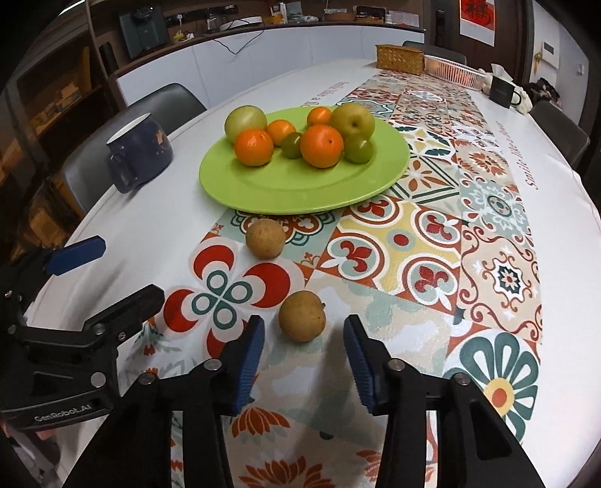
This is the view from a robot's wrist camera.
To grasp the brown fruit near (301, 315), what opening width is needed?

24 millimeters

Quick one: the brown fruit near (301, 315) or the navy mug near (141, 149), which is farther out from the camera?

The navy mug sits farther back.

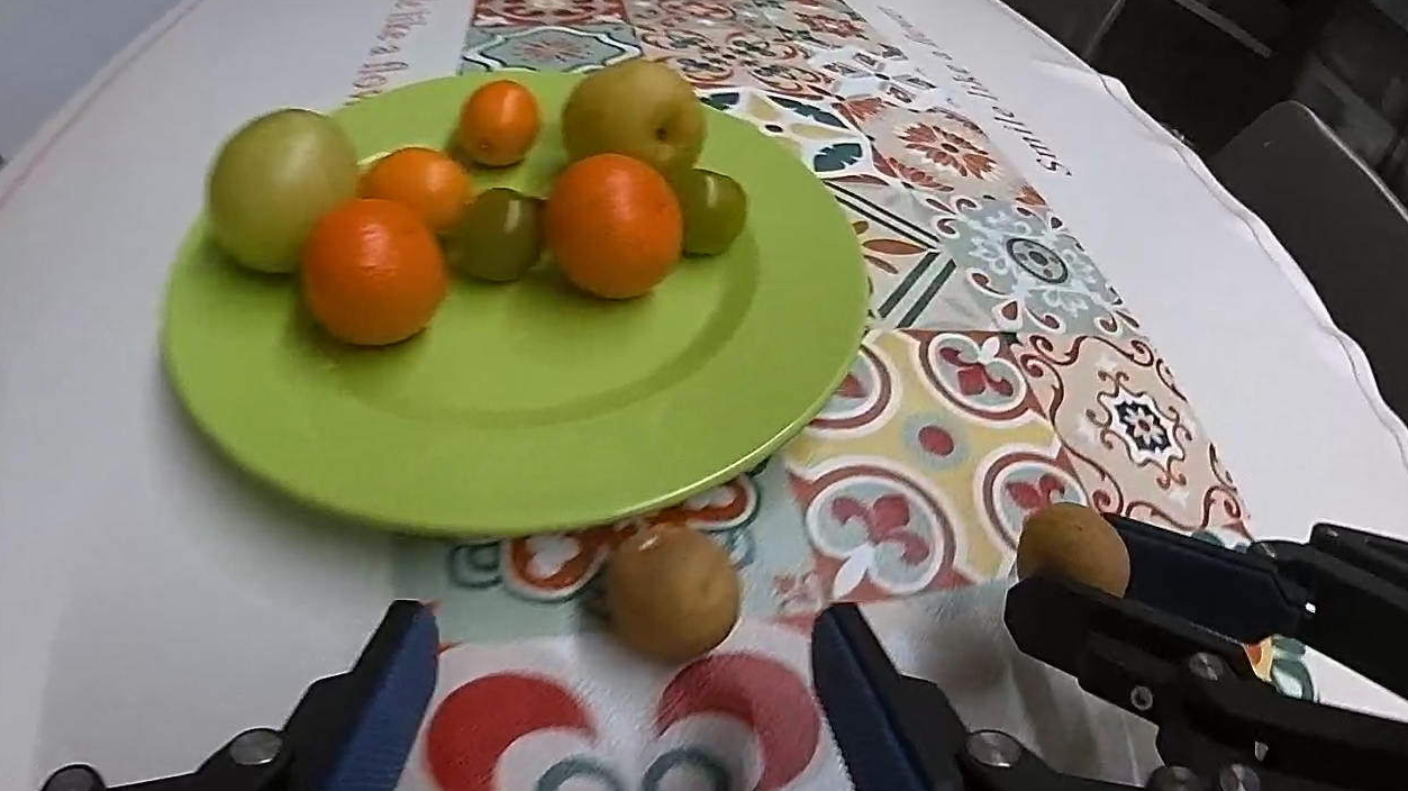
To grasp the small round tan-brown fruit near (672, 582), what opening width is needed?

27 millimeters

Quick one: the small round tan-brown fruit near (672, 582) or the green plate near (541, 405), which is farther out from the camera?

The green plate sits farther back.

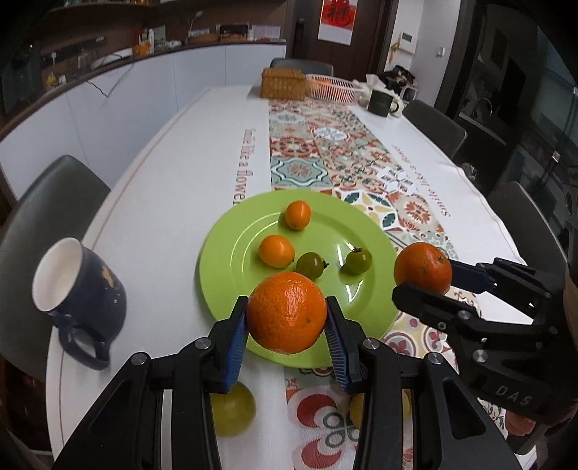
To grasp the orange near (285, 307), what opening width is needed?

37 millimeters

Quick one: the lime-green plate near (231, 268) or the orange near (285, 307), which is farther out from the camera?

The lime-green plate sits farther back.

